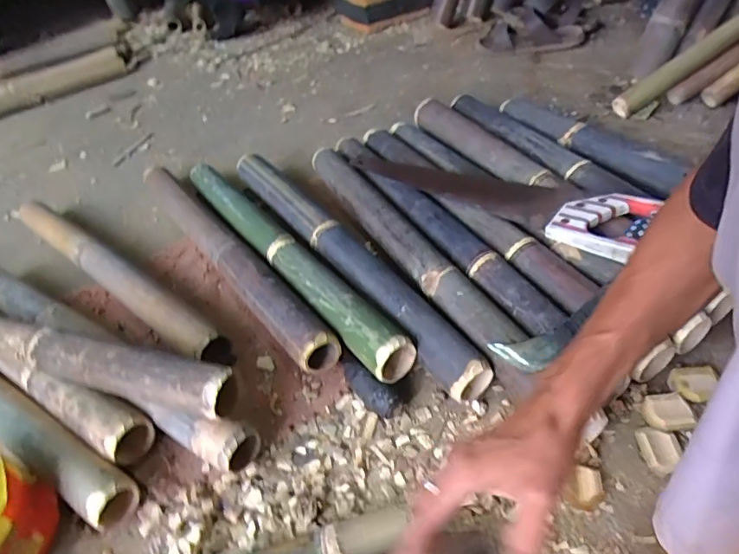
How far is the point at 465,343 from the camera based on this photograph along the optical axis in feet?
1.825

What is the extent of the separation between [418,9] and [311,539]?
127.4 cm

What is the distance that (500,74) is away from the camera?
1.068 metres

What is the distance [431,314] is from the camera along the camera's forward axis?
23.68 inches

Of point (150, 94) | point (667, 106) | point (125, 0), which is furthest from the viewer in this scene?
point (125, 0)

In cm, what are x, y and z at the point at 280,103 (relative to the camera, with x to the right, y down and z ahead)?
(-22.5, -44.0, 123.1)

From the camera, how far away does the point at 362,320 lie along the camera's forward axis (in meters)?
0.591

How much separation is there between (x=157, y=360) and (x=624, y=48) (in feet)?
3.593

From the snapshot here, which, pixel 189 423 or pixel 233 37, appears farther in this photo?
pixel 233 37

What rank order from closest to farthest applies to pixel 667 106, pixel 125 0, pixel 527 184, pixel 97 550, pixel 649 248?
pixel 649 248 → pixel 97 550 → pixel 527 184 → pixel 667 106 → pixel 125 0

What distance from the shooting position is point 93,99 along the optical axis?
142.0 cm

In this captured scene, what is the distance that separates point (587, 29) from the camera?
110.8 cm

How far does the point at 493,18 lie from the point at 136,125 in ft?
3.146

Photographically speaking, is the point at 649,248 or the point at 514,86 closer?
the point at 649,248

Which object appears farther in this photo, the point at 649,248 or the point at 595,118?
the point at 595,118

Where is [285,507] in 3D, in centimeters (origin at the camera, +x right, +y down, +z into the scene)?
(-8.9, 24.7, 52.0)

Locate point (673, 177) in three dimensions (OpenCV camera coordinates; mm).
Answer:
(448, -146, 715)

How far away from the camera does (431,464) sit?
20.97 inches

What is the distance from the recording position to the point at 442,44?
1.236 m

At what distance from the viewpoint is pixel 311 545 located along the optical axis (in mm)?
440

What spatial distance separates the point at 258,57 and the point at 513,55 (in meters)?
0.772

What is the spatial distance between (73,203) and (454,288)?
85.7 centimetres

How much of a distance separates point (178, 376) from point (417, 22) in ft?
3.718
